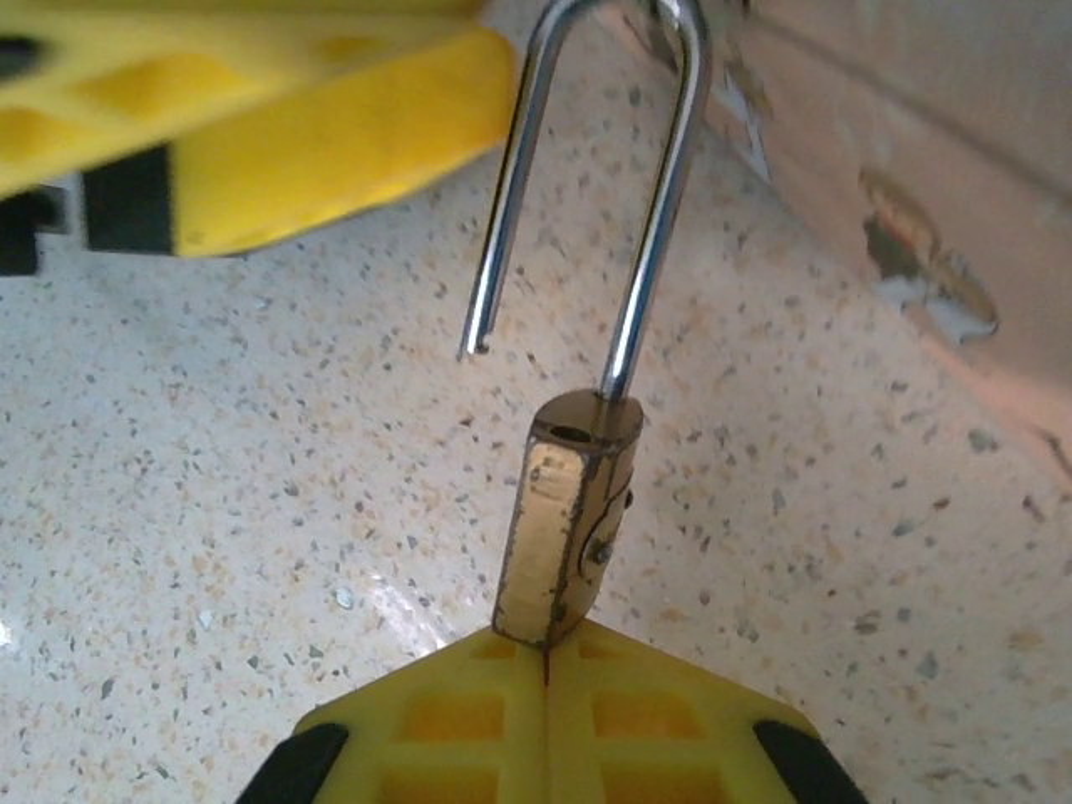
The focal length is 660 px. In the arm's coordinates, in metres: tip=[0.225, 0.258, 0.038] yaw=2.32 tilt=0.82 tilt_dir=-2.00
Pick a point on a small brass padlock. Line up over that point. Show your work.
Small brass padlock: pixel (572, 503)
Spot straight below the gripper: (608, 640)
Offset right in the picture ~ 0.011 m, ignoring height (the point only appears left of the landing spot because of the viewpoint)
Offset up in the picture ~ 0.018 m
Picture right, in the arm's axes = (cos(yaw), sin(yaw)) = (cos(2.32), sin(2.32)) = (-0.681, 0.732)
Picture up, in the arm's axes = (-sin(yaw), cos(yaw)) = (-0.732, -0.681)
Move = offset right * picture right + offset up * picture up = 0.011 * (-0.681, 0.732) + 0.018 * (-0.732, -0.681) = (-0.021, -0.004) m
New position = tip + move = (0.225, 0.258) + (-0.021, -0.004) = (0.204, 0.254) m
Length of the move = sqrt((-0.021)**2 + (-0.004)**2) = 0.021 m
Already lined up (within 0.02 m)? 0.021 >= 0.02, so no
